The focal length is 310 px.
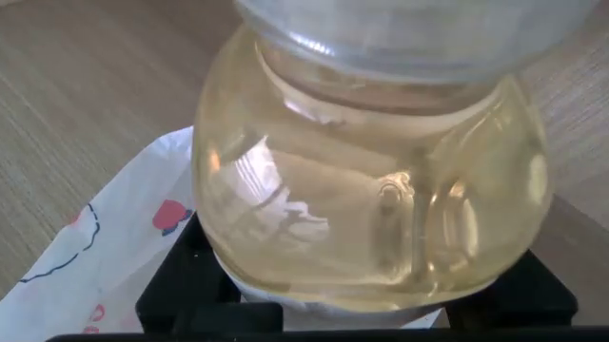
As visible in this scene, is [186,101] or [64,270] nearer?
[64,270]

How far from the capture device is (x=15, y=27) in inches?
13.83

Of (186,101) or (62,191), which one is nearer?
(62,191)

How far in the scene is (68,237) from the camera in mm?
177

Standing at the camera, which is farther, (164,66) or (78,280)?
(164,66)

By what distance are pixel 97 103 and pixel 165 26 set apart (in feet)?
0.466

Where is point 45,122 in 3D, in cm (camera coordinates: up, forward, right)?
(4.6, 29.9, -25.1)

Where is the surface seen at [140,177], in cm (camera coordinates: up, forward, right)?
(-0.5, 22.3, -11.8)

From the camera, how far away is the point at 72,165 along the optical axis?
28.1 cm

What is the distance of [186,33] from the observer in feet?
1.298

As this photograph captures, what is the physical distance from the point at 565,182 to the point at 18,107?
0.568 m

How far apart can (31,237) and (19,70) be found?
0.193 meters

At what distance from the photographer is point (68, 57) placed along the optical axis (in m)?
0.343

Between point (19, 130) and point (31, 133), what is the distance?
0.036ft

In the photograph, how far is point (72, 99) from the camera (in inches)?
12.48

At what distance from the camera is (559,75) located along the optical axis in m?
0.279

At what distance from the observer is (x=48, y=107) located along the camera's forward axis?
0.307 metres
